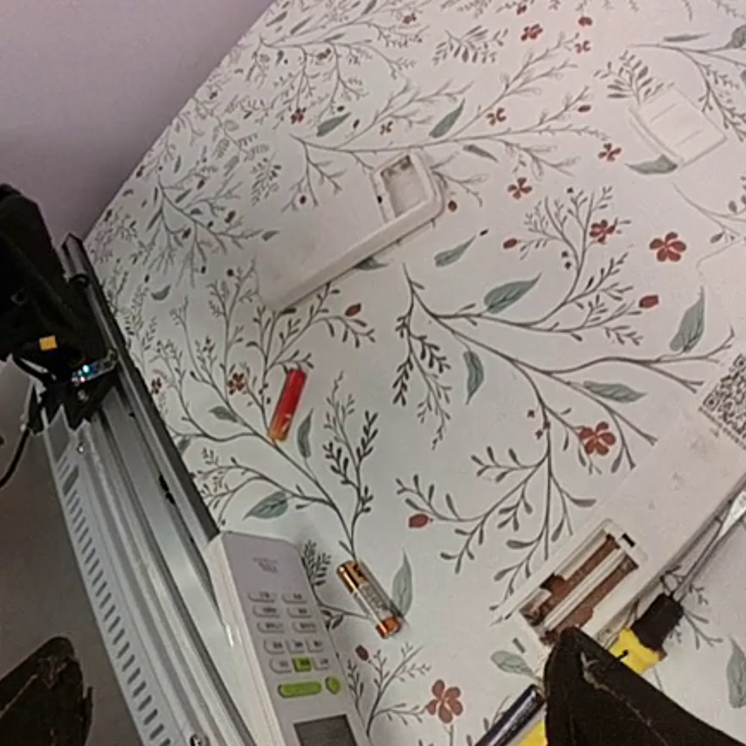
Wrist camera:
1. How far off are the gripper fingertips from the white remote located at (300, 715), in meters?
0.163 meters
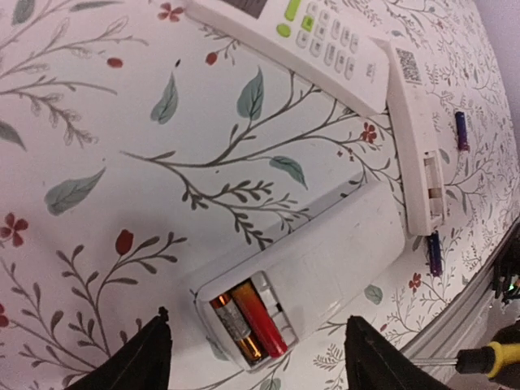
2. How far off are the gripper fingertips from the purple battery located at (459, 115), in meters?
0.298 meters
